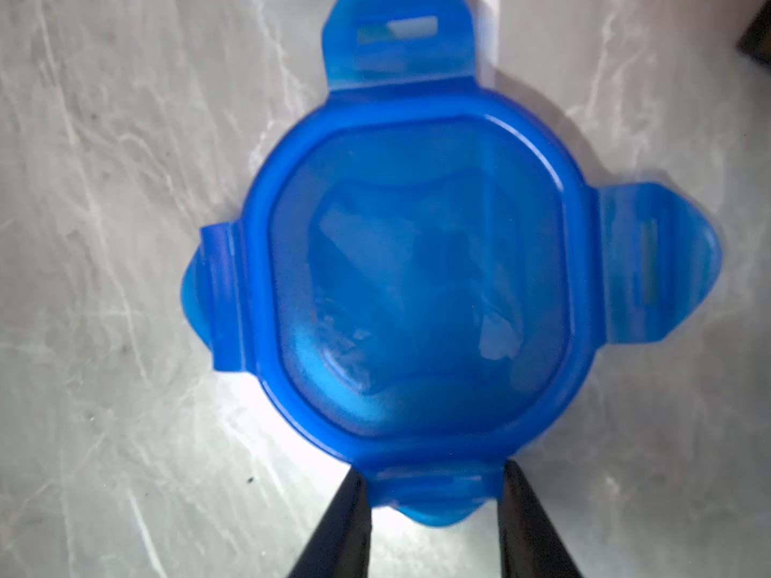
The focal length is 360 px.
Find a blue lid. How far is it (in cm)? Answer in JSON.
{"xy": [437, 328], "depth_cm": 8.4}
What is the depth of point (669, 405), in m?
0.090
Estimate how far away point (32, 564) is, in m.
0.121
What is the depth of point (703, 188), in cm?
8.3
